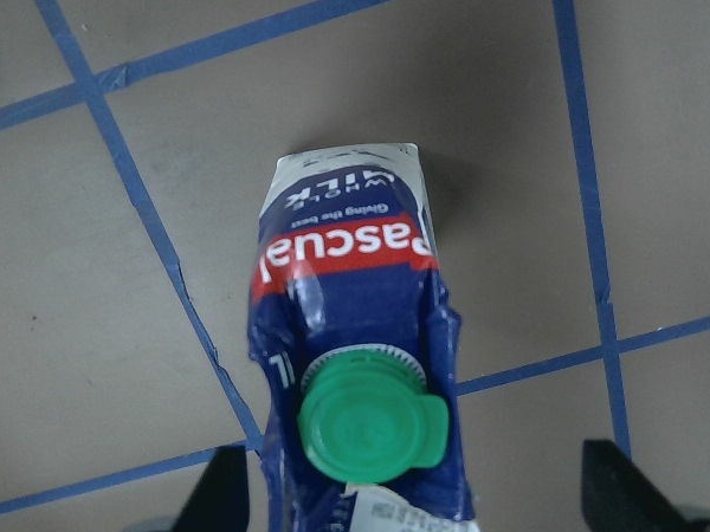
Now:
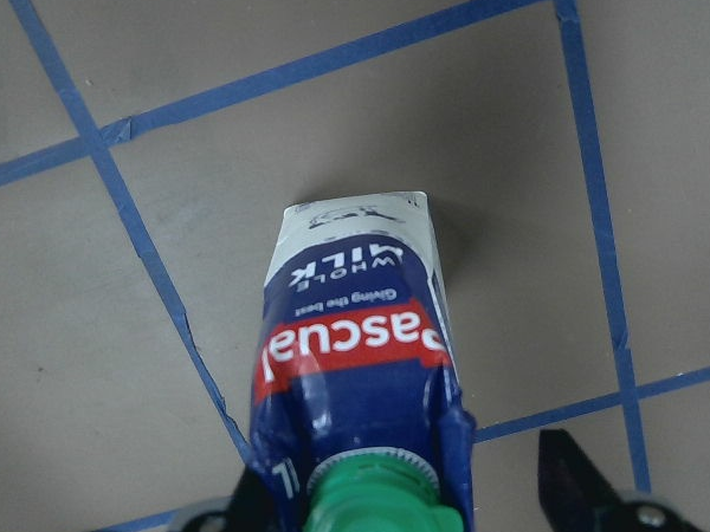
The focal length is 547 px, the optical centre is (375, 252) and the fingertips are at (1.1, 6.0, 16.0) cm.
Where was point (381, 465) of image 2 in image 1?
[372, 358]
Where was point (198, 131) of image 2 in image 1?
[193, 79]
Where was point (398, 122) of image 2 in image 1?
[390, 74]
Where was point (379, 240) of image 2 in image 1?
[371, 168]
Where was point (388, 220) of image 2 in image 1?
[380, 158]
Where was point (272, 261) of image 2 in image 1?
[267, 198]
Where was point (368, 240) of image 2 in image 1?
[361, 168]
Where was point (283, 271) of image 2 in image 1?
[278, 199]
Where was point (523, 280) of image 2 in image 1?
[510, 234]
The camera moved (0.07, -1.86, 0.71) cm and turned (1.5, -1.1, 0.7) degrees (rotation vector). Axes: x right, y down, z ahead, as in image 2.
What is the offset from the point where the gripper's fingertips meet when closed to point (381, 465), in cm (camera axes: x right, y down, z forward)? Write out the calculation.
Match in image 1: (372, 358)
Lens distortion: small
With the camera's turn undone = (372, 358) rotated by (-1.5, 1.1, -0.7) degrees = (384, 373)
Shift in y = 373 - 465 = -92 px
Pixels from centre = 373 - 252 = 121 px
Depth = (focal length × move down - pixels from centre × move ahead) / shift = (547 × (-1.86) - 121 × 0.71) / (-92) = (-1017.42 - 85.91) / (-92) = -1103.33 / (-92) = 12.0 cm
Right of the camera = (x - centre x) × depth / focal length = (381 - 375) × 12.0 / 547 = 0.1 cm
Down from the camera = (y - centre y) × depth / focal length = (465 - 252) × 12.0 / 547 = 4.7 cm
From the fingertips = (right, down, depth) - fingertips = (0.1, 4.7, 12.0) - (1.1, 6.0, 16.0) = (-1.0, -1.3, -4.0) cm
Between the fingers? maybe
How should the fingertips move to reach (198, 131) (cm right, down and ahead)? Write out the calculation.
Match in image 1: (193, 79)
Lens distortion: small
With the camera's turn undone = (193, 79) rotated by (-1.5, 1.1, -0.7) degrees = (204, 98)
Shift in y = 98 - 131 = -33 px
Pixels from centre = 98 - 252 = -154 px
Depth = (focal length × move down - pixels from centre × move ahead) / shift = (547 × (-1.86) - (-154) × 0.71) / (-33) = (-1017.42 - (-109.34)) / (-33) = -908.08 / (-33) = 27.5 cm
Right of the camera = (x - centre x) × depth / focal length = (198 - 375) × 27.5 / 547 = -8.9 cm
Down from the camera = (y - centre y) × depth / focal length = (131 - 252) × 27.5 / 547 = -6.1 cm
From the fingertips = (right, down, depth) - fingertips = (-8.9, -6.1, 27.5) - (1.1, 6.0, 16.0) = (-10.0, -12.1, 11.5) cm
Between the fingers? no
